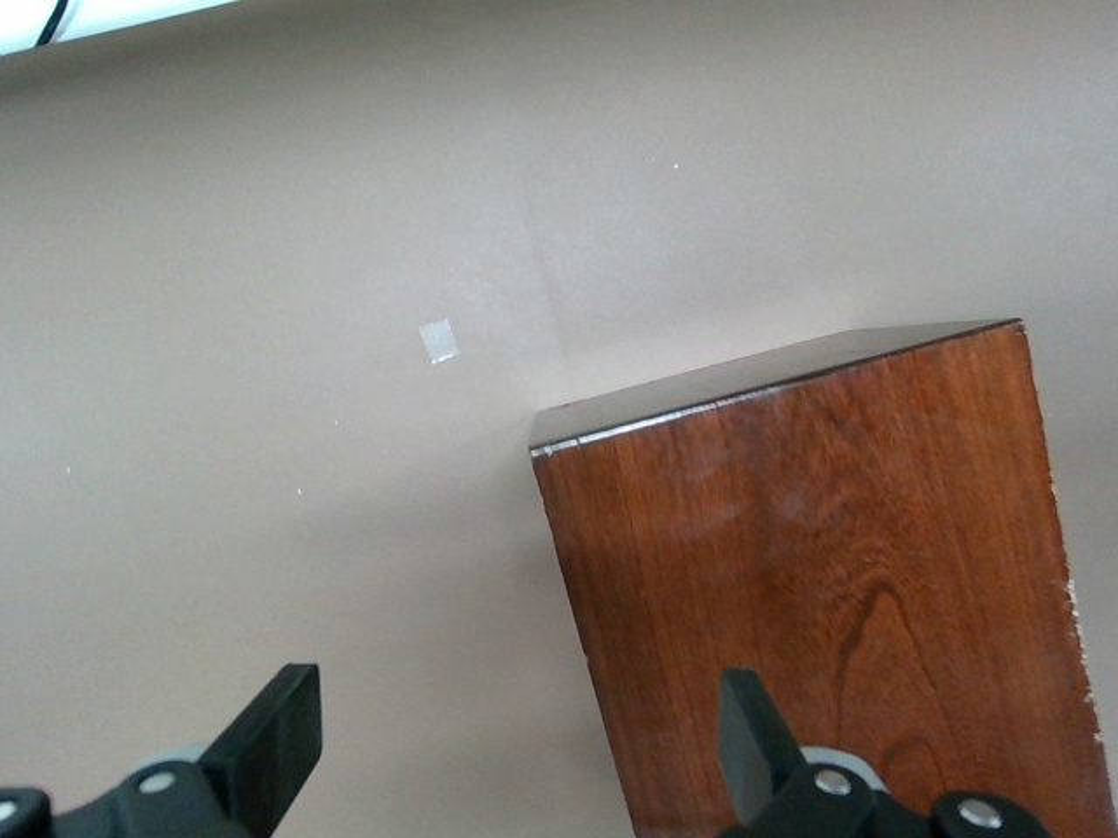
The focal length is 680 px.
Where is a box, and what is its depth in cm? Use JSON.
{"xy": [841, 578], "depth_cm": 34.5}
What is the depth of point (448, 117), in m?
0.517
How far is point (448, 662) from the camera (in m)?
0.561
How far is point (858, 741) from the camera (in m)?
0.355
